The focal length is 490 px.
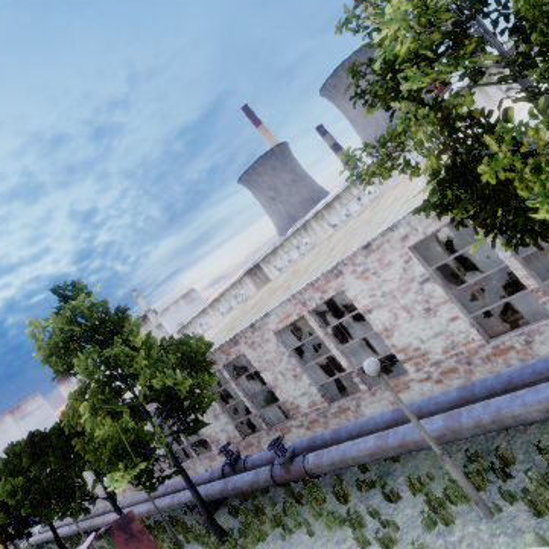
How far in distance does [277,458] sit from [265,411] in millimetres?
5883

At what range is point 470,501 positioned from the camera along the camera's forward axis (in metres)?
10.5

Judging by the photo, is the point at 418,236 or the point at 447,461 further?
the point at 418,236

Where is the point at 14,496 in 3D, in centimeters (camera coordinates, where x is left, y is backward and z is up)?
(1406, -2594, -1186)

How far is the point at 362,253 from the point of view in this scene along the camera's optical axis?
14.1 meters

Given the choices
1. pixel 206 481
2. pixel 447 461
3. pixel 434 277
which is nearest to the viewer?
pixel 447 461

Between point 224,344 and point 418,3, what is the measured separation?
15479 millimetres

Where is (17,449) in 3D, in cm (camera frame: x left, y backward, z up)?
(1370, -2538, -921)

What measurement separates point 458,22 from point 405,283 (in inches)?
308

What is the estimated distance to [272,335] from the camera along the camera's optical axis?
1771 centimetres

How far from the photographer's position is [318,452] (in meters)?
14.1

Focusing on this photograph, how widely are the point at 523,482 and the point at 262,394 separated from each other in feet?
51.3

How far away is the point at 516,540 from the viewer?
8.88 metres

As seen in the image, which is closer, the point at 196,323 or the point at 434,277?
the point at 434,277

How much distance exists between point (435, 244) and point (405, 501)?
310 inches

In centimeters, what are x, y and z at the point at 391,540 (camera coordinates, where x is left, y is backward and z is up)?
(-231, -1078, -538)

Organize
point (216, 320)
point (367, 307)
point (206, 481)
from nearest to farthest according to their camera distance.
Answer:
point (367, 307) < point (206, 481) < point (216, 320)

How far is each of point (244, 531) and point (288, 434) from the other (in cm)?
478

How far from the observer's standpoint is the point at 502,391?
10988 millimetres

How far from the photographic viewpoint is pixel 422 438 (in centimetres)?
1141

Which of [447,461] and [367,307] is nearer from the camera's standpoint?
[447,461]

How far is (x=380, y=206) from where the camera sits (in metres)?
17.3

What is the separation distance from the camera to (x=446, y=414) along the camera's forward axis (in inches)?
437
